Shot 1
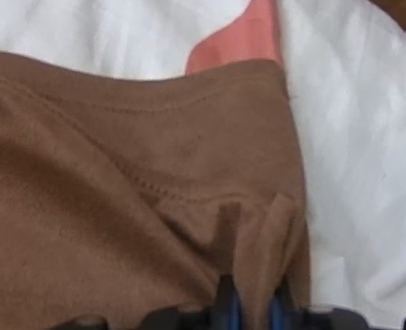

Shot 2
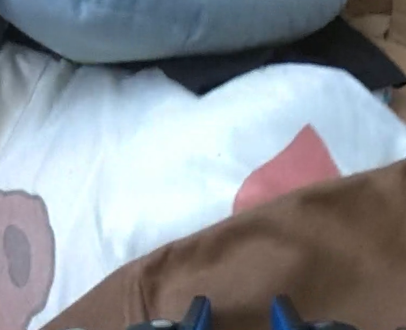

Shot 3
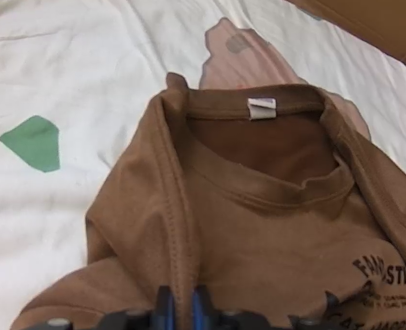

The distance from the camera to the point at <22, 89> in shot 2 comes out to 25.5 cm.
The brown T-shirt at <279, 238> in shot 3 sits 22.6 cm from the camera.
